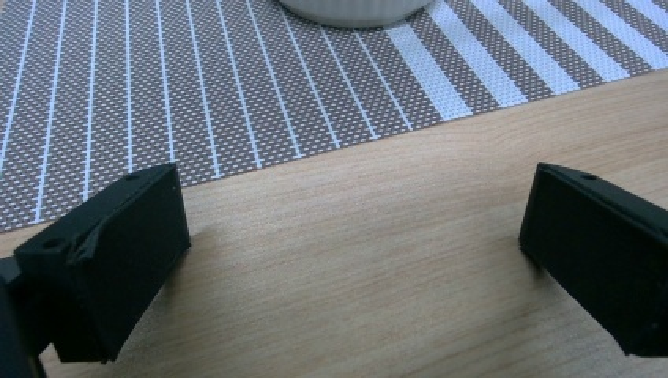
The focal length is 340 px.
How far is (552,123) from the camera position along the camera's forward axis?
119 mm

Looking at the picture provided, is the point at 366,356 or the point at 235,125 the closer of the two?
the point at 366,356

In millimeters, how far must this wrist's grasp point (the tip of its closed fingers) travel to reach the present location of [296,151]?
19

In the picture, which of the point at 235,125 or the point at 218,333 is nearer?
the point at 218,333

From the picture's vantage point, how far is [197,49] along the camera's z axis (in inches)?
5.42

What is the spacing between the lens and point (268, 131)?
11.6cm

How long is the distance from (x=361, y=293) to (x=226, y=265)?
37 mm

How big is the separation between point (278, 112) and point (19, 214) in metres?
0.083

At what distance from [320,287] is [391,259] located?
0.021 m

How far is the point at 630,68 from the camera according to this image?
0.135 metres

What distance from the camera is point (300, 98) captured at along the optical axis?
124mm

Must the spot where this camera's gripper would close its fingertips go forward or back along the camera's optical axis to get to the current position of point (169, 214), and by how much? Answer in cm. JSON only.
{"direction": "back", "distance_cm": 3.1}

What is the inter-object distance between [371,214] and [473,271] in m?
0.032

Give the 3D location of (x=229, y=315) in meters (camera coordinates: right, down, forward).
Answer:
(-0.026, 0.032, 0.086)

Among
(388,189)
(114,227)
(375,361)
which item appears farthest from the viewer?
(388,189)

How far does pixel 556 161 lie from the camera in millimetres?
111

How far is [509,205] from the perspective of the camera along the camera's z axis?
4.04 inches

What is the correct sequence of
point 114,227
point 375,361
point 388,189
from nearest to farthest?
1. point 114,227
2. point 375,361
3. point 388,189

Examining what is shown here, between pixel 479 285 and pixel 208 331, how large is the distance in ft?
0.231

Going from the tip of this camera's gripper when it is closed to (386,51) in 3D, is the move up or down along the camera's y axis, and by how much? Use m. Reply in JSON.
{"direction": "up", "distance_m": 0.051}

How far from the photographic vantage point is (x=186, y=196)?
0.103 meters

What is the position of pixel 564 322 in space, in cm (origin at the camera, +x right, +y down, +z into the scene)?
(5.8, 3.4, 8.6)

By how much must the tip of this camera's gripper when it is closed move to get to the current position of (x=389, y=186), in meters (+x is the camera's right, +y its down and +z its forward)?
(0.012, 0.004, -0.002)

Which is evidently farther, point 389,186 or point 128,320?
point 389,186

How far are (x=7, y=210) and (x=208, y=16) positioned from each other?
10.4cm

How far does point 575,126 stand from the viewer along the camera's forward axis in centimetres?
11.9

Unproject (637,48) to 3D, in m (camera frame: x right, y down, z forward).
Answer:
(0.126, -0.059, 0.141)
